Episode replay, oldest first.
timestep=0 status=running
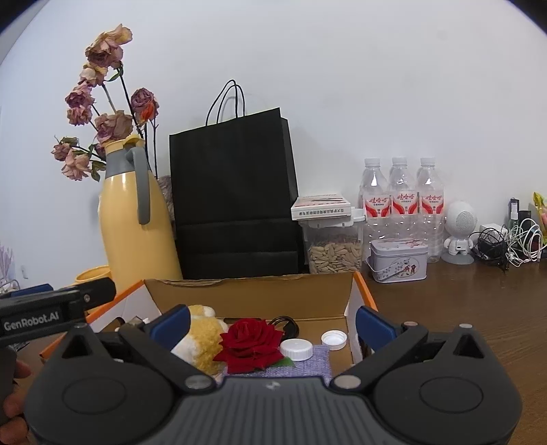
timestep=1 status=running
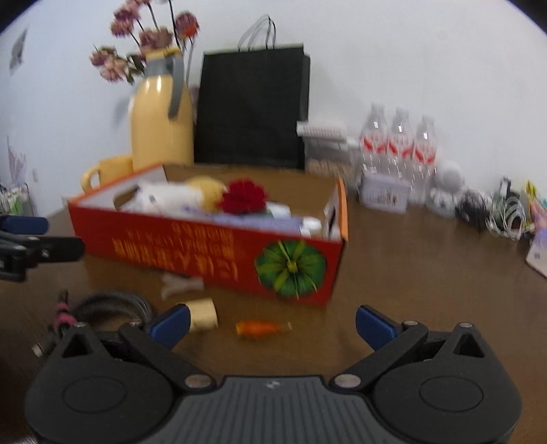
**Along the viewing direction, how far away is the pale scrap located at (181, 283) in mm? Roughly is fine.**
232 mm.

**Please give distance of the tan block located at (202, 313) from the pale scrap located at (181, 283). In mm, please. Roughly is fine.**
54 mm.

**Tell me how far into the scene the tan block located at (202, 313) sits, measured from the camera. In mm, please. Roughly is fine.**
192 mm.

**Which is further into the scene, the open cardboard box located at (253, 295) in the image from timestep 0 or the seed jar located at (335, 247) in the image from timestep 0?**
The seed jar.

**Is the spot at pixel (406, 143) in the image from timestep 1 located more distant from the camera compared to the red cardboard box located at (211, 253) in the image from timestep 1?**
Yes.

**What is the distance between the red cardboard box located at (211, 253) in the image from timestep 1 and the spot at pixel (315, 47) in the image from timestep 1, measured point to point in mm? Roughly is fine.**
588 mm.

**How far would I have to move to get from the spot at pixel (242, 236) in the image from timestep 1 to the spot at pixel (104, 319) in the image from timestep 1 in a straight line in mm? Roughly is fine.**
146 mm.

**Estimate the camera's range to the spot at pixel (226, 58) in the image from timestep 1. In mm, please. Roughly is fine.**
462 mm.

